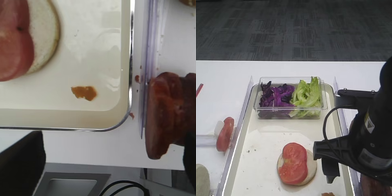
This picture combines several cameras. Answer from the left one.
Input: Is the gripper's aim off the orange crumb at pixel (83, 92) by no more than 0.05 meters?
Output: yep
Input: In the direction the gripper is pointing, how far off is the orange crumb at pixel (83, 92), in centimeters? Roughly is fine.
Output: about 9 centimeters
